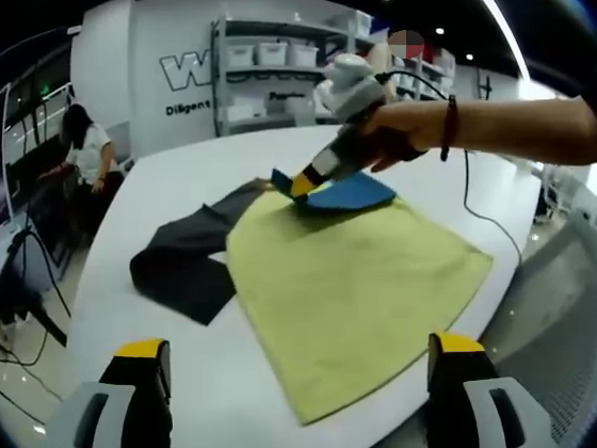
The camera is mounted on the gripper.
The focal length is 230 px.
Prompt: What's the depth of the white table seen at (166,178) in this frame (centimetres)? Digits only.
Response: 57.3

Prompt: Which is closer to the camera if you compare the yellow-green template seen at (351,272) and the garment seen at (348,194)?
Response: yellow-green template

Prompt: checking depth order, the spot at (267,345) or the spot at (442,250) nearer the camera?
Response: spot at (267,345)

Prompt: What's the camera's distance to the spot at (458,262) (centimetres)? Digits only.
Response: 27.6

